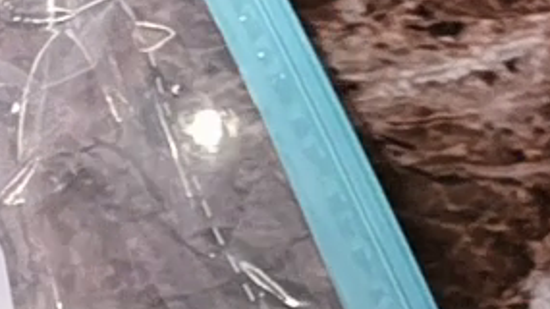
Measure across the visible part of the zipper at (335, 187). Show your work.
Real span ~ 1.3 cm
Edges: (300, 205), (371, 170)
Apparent span = sqrt((371 - 300)**2 + (205 - 170)**2) = 79 px
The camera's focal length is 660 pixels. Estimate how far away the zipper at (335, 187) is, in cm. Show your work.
Distance = focal length * real span / apparent span = 660 * 1.3 / 79 = 10.9 cm
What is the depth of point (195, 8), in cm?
11.3
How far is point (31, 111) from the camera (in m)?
0.128
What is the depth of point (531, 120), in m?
0.100
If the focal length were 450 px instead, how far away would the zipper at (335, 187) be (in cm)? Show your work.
Distance = focal length * real span / apparent span = 450 * 1.3 / 79 = 7.4 cm
